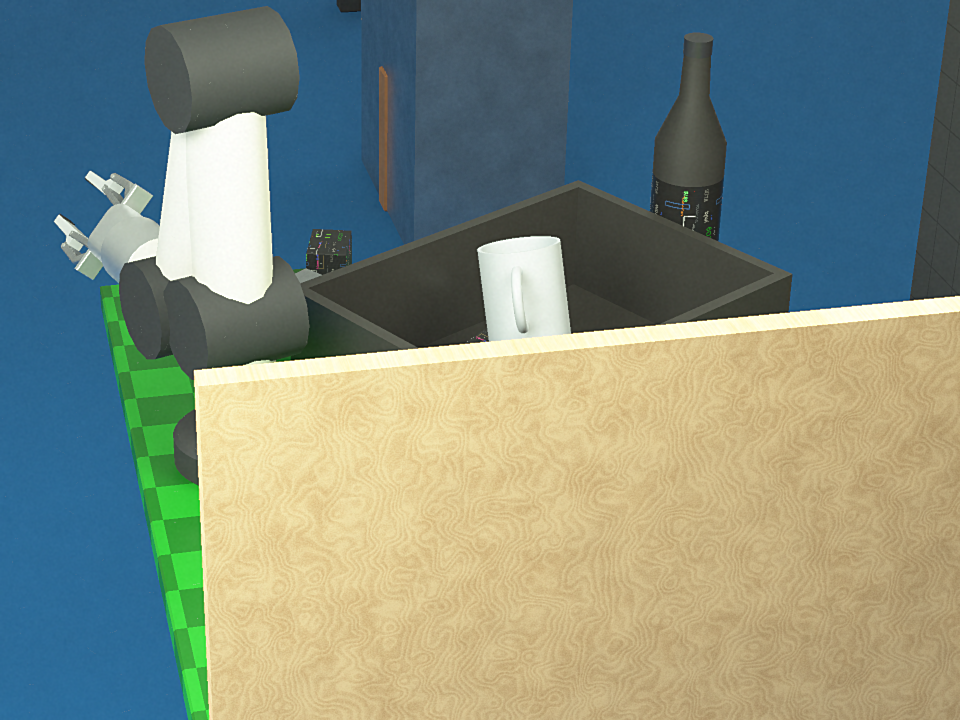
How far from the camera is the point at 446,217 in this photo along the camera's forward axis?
4167 millimetres

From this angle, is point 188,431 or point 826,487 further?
point 188,431

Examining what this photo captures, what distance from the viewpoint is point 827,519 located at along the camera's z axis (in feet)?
4.800

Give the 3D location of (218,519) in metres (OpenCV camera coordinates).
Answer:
(-0.163, 0.099, 1.344)

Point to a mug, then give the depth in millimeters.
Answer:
[524,288], 2063 millimeters

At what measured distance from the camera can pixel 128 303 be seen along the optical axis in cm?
202.6

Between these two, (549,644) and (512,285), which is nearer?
(549,644)

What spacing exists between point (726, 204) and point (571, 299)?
2195 millimetres

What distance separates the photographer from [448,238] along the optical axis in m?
2.210

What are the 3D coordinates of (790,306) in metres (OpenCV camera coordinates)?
(0.588, -0.101, 4.084)

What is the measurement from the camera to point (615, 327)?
229.2cm

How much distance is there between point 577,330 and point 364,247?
2.016 metres

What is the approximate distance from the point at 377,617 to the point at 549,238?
0.774 m

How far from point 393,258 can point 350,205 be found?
2289mm

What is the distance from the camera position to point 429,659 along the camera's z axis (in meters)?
1.436

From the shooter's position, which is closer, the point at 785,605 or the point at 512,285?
the point at 785,605

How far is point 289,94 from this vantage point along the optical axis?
1861 millimetres

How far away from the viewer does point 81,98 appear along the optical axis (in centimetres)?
491.2
